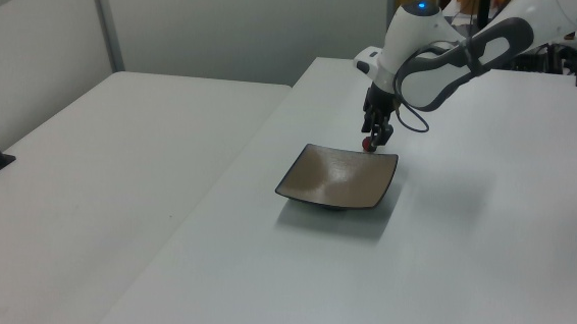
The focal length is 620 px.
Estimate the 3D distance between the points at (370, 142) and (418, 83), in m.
0.294
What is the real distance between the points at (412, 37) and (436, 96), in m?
0.136
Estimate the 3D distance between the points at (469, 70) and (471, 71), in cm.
0.4
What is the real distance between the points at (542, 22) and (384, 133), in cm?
41.8
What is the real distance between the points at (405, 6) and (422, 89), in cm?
17.4
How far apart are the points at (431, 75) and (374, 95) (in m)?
0.221
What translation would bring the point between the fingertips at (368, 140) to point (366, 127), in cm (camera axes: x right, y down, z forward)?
-0.4, -3.0, 0.9
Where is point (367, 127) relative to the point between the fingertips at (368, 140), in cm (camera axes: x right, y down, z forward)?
-0.1, -3.0, 0.9
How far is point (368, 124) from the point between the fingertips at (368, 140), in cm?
3.6
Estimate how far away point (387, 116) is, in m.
1.337
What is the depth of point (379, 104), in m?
1.312
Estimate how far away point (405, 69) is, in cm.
113.6
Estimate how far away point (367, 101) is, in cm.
141.4
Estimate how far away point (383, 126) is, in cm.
132.5
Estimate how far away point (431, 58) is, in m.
1.113
